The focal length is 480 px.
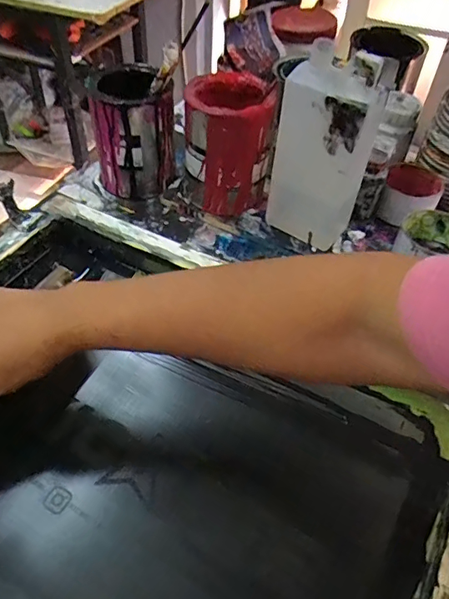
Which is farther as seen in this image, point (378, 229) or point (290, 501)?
point (378, 229)

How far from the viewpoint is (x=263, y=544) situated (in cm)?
37.8

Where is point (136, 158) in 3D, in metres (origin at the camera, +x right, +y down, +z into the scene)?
(-0.116, -0.187, 0.635)

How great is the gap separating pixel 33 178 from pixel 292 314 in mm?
2106

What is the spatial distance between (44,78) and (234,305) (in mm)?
1954

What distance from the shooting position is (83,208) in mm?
597

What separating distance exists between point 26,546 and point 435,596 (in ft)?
0.992

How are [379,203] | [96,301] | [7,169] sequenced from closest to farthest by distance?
[96,301], [379,203], [7,169]

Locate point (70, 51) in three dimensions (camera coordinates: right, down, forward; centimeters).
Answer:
(-48.4, -78.1, 151.2)

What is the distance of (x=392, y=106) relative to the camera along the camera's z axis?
2.119ft

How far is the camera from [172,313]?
333 mm

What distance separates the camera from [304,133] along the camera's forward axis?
0.508 m

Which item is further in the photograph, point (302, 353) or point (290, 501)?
point (290, 501)

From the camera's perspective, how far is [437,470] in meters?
0.417

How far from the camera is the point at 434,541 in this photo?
377 millimetres

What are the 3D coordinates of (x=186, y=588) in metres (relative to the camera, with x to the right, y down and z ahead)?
(-0.028, 0.213, 0.354)

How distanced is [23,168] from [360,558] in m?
2.204

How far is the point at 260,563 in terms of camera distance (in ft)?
1.209

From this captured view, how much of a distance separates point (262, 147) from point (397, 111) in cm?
20.4

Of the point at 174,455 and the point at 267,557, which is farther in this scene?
the point at 174,455

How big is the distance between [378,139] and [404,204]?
0.329ft

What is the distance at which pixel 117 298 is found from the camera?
1.134ft

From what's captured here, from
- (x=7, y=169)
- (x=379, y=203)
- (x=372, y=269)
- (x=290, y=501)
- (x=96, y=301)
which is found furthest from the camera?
(x=7, y=169)
